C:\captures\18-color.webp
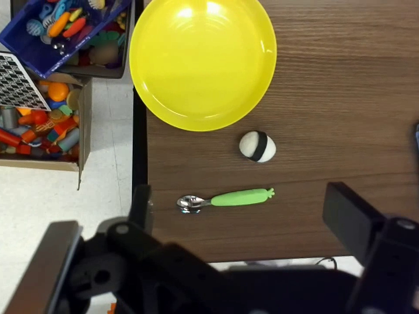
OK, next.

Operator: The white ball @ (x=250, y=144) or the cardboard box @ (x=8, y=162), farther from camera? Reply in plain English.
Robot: the cardboard box
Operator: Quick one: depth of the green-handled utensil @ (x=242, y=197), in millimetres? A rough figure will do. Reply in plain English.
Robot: Depth: 483 mm.
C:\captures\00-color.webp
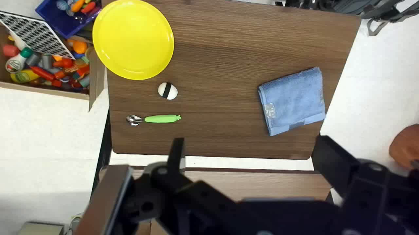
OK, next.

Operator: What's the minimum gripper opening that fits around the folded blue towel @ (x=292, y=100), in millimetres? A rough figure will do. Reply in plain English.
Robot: Roughly 171 mm.
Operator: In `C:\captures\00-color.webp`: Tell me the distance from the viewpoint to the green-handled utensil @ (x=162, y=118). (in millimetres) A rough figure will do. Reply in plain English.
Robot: Roughly 661 mm from the viewpoint.
